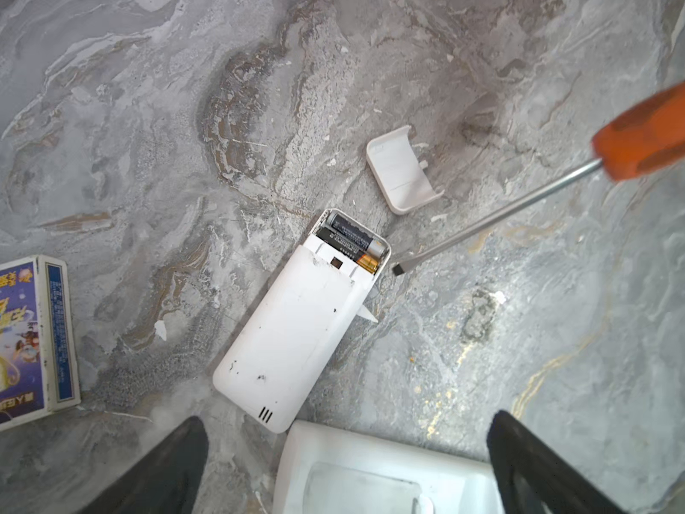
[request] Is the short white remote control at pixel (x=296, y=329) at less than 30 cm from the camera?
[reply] Yes.
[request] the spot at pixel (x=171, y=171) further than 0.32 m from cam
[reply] No.
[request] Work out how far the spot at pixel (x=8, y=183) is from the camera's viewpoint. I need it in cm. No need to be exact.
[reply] It's roughly 21 cm from the lens.
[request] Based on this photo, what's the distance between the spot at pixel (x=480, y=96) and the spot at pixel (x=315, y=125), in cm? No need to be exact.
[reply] Roughly 13 cm.
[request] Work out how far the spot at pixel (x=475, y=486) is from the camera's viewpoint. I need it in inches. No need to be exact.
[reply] Its depth is about 6 in.
